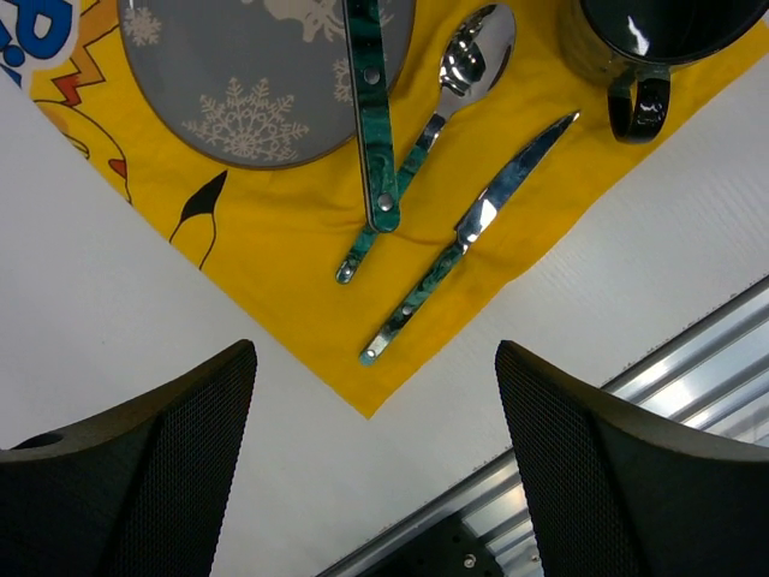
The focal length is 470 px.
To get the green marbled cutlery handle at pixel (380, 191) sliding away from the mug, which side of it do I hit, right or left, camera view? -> right
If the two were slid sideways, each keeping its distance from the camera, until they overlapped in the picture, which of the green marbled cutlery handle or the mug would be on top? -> the green marbled cutlery handle
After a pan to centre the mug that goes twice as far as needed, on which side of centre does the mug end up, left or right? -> left
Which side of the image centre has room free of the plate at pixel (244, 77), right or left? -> right
